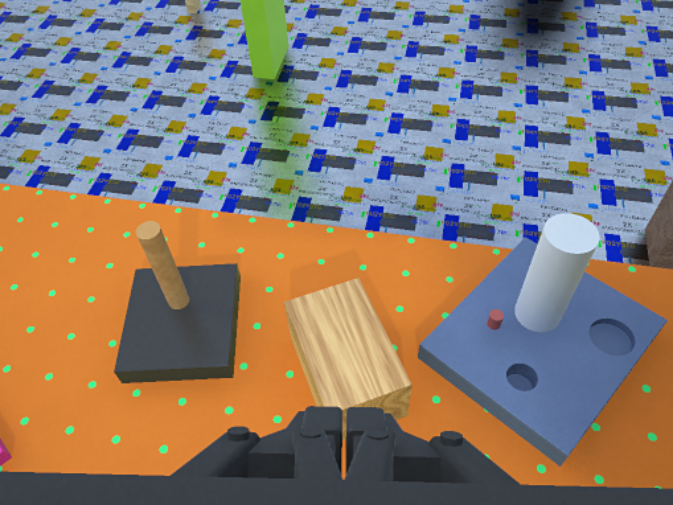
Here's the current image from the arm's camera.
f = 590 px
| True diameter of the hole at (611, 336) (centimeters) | 2 |
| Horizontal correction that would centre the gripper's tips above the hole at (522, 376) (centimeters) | 12 |
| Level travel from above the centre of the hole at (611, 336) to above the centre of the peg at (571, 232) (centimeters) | 4 |
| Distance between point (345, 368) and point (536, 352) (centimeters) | 10 |
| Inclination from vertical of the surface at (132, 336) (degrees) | 90 |
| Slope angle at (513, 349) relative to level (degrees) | 0 |
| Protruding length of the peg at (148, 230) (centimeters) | 6 |
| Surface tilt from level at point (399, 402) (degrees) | 90 |
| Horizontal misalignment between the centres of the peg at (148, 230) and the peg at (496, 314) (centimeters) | 18 |
